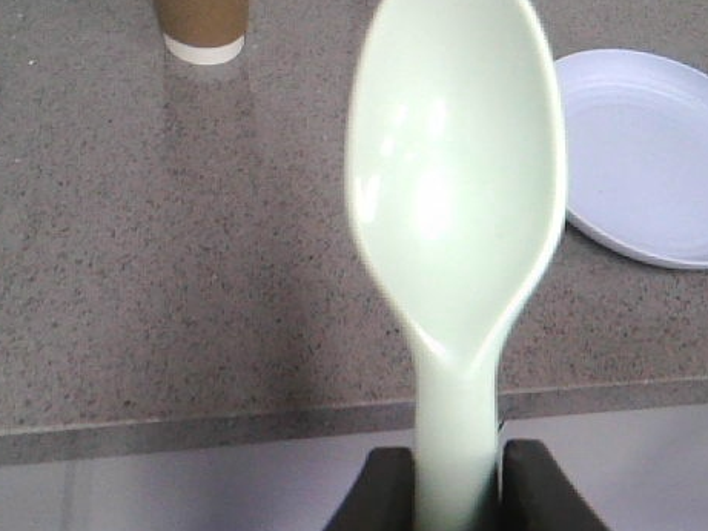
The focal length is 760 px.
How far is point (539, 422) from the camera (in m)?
0.520
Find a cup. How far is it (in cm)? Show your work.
Pixel: (201, 3)
Opposite edges: (157, 16), (248, 16)
Size in pixels = 248 - 157 = 91 px
Actual size: about 6.3 cm
Distance from the camera = focal length * actual size / size in pixels = 760 * 6.3 / 91 = 52.6 cm
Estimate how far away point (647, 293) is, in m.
0.530
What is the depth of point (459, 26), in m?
0.140
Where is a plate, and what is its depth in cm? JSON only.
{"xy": [682, 177], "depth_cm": 59.8}
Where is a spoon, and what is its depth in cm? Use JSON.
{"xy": [455, 123], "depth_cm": 13.7}
